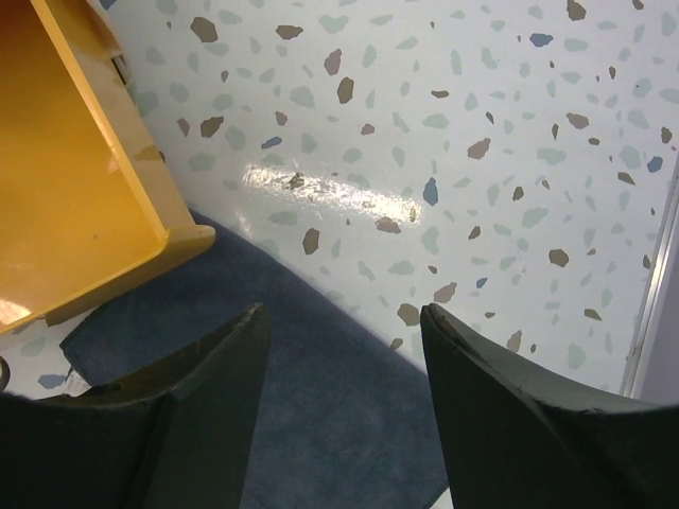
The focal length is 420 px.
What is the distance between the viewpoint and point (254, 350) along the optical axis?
0.124 meters

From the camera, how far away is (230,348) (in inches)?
3.98

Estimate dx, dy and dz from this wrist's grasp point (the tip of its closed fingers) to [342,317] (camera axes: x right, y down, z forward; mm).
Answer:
(-3, 25, 170)

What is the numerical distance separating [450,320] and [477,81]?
273 mm

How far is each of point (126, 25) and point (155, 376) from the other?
0.315 meters

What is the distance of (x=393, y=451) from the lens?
0.331m

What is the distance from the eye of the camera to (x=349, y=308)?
331 mm

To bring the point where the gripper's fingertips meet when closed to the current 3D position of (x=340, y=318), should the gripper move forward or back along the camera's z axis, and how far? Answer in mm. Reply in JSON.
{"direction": "forward", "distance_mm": 169}

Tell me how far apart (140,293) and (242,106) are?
15.6cm

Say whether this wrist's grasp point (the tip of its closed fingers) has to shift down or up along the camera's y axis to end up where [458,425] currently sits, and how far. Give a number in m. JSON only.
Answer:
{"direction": "down", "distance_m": 0.022}

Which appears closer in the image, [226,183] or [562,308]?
[226,183]

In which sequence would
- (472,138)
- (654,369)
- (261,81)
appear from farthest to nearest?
1. (654,369)
2. (472,138)
3. (261,81)

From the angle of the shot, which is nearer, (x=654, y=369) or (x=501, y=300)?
(x=501, y=300)

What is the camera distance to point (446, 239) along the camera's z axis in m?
0.336

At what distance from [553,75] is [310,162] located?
0.212 metres

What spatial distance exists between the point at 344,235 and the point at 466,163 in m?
0.114

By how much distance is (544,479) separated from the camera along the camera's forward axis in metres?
0.061

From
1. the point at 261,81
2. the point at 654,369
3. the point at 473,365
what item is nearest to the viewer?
the point at 473,365

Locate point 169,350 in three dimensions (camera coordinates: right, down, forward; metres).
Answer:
(-0.132, 0.066, 0.307)

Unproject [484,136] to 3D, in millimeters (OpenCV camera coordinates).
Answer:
(110, -100, 334)

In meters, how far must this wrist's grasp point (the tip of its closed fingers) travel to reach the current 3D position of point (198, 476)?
0.078

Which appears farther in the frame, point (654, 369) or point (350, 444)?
point (654, 369)

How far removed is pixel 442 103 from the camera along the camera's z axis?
1.079 feet

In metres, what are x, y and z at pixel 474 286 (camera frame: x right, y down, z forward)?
(0.104, 0.021, 0.341)

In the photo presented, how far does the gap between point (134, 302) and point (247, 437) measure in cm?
22.2

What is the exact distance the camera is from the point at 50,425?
0.045m

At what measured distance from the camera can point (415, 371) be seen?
32.9 cm
